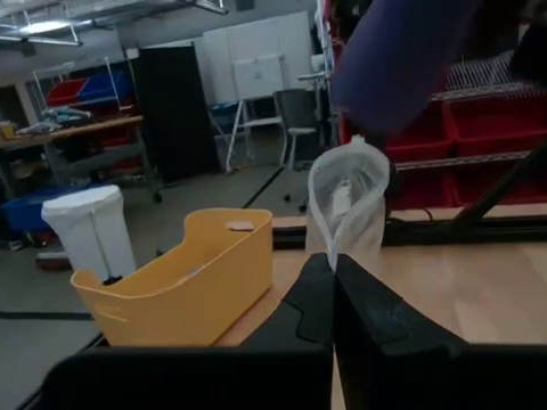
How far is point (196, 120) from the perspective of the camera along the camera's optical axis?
4.67 metres

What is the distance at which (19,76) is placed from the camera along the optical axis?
5.24 m

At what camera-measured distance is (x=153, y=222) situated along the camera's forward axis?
3466 mm

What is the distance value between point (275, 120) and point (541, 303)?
15.056 feet

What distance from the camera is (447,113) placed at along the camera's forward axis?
1.84m

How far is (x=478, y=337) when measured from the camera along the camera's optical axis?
423 mm

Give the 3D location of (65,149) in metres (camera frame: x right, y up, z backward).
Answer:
(-1.970, 0.524, -3.622)

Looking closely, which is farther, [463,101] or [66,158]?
[66,158]

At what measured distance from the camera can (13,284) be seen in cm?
275.8

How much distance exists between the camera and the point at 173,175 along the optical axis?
460.4cm

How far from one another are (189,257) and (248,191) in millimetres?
3274

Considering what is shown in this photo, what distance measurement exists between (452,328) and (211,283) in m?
0.31

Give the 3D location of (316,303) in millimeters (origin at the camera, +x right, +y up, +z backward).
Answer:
(8, -19, -72)

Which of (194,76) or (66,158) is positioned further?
(194,76)

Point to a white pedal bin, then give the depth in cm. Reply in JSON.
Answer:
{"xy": [90, 228], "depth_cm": 231.2}

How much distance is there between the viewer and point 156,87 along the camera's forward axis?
4.40 metres

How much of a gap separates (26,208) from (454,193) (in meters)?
2.84
